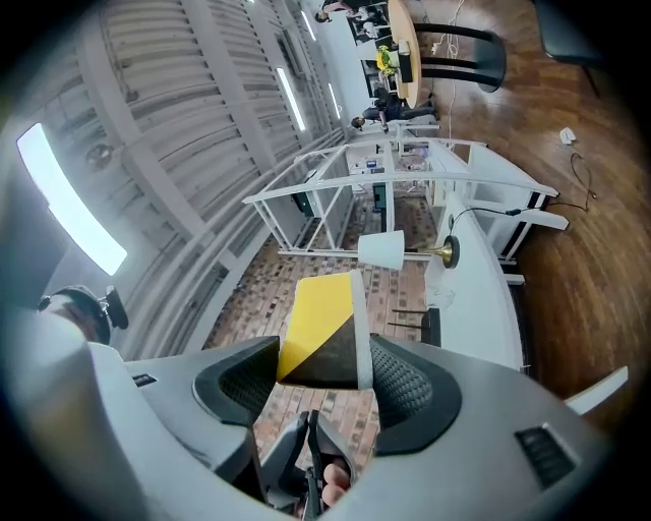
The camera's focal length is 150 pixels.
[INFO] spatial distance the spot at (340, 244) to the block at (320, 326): 1.42 meters
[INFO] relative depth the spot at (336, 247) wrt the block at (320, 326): 1.36 meters
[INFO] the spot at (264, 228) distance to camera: 2.29 meters
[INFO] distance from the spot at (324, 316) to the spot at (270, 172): 2.83 meters
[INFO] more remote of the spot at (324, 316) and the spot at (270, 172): the spot at (270, 172)
